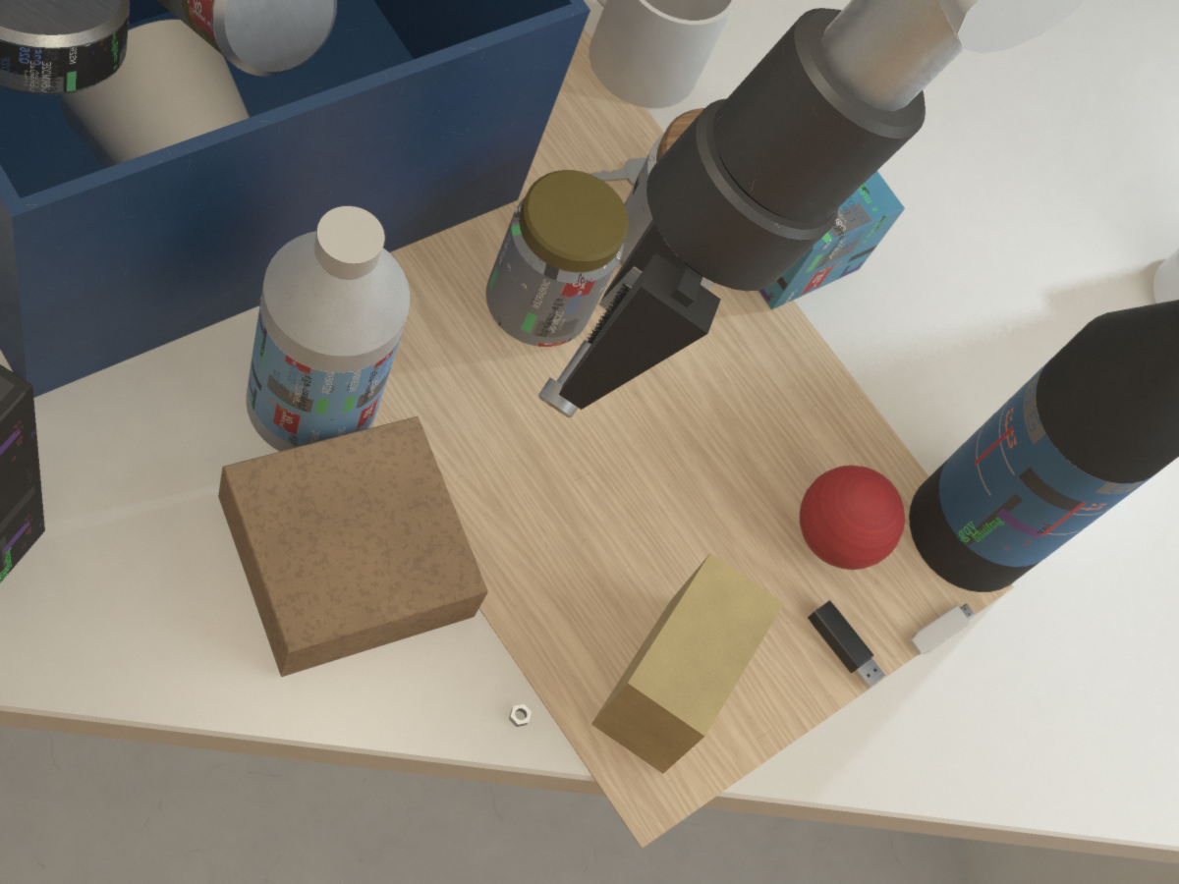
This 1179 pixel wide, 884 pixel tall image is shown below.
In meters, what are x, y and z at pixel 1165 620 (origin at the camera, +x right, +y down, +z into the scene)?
(0.333, 0.103, 0.966)

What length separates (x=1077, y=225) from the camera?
1081 mm

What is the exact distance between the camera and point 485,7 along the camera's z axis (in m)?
0.902

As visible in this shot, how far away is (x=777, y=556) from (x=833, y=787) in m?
0.129

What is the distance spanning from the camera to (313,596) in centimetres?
80.1

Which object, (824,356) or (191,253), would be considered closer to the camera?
(191,253)

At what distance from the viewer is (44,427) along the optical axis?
846mm

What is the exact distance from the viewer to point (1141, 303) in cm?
106.6

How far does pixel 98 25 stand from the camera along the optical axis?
31.31 inches

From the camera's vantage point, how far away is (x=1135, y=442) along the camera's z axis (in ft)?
2.547

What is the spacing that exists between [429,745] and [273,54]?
1.139 feet

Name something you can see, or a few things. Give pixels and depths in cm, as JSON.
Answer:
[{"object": "block", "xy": [688, 664], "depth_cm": 80.1}, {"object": "jar", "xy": [557, 257], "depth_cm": 85.7}]

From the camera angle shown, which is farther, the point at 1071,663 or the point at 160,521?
the point at 1071,663

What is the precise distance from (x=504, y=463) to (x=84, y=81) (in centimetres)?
28.7

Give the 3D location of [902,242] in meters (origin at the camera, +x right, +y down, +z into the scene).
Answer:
(0.194, -0.124, 1.039)

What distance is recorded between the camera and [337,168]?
82.3cm

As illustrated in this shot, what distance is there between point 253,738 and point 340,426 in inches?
6.26

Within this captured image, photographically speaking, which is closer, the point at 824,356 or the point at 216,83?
the point at 216,83
